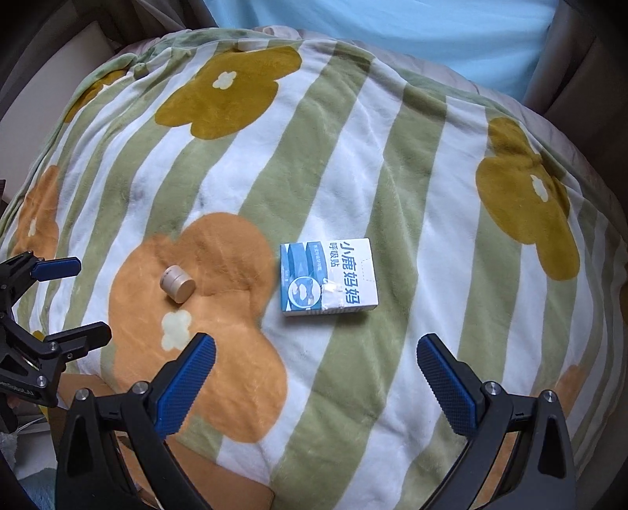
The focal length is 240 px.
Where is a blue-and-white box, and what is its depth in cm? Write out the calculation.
Pixel: (325, 277)
Opposite edges: (280, 280), (374, 274)
Size in the image = sqrt((374 - 280)^2 + (280 - 274)^2) = 94 px
Real size ≈ 8.0 cm
Distance from the camera = focal length * real size / size in the image = 240 * 8.0 / 94 = 20.4 cm
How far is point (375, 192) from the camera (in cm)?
25.3
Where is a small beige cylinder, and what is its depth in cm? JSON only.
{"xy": [177, 284], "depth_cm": 21.7}
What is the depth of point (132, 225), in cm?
26.0
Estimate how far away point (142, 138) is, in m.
0.298
